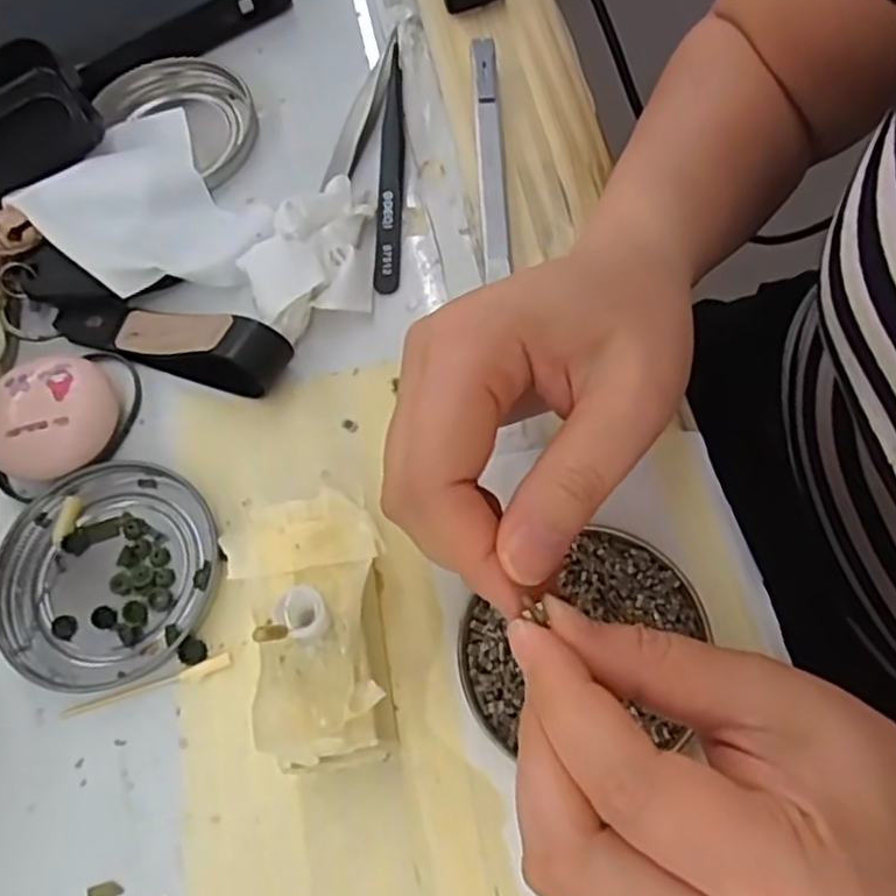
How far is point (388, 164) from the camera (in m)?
0.333
